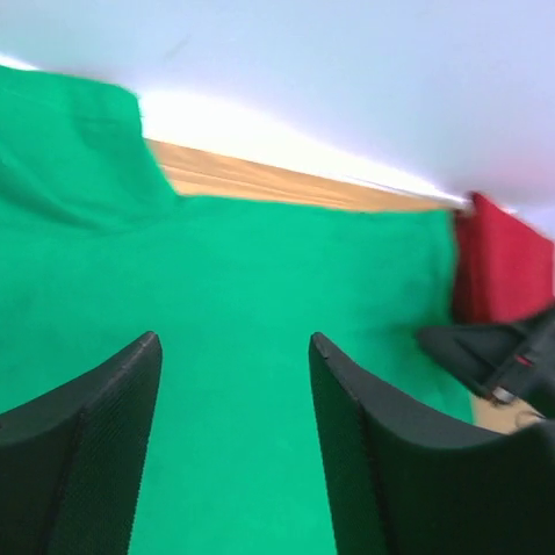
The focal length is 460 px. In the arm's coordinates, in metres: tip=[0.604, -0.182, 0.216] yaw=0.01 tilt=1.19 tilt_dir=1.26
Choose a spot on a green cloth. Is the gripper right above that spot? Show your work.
Green cloth: at (41, 243)
Spot straight below the gripper: (66, 360)
Error right in the image ≈ -0.022 m
Error up in the image ≈ 0.072 m
Image right, in the arm's axes = (cos(yaw), sin(yaw)) = (cos(0.01), sin(0.01)) = (1.000, 0.010)
Image up, in the arm's axes = (-sin(yaw), cos(yaw)) = (-0.010, 1.000)
Move = error right × image right + error up × image up = -0.022 × (1.000, 0.010) + 0.072 × (-0.010, 1.000) = (-0.023, 0.072) m
New position = tip + move = (0.604, -0.182) + (-0.023, 0.072) = (0.581, -0.110) m
Length of the move = √((-0.023)² + 0.072²) = 0.076 m
Lined up (within 0.02 m)? 0.076 ≥ 0.02, so no
